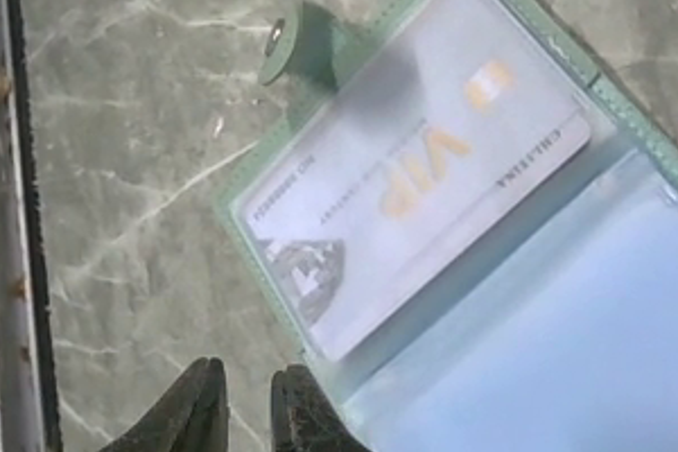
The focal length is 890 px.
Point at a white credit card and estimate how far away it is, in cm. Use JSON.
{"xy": [462, 116], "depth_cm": 21.3}
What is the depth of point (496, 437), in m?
0.20
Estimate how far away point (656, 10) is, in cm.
19.5
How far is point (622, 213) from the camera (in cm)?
18.8
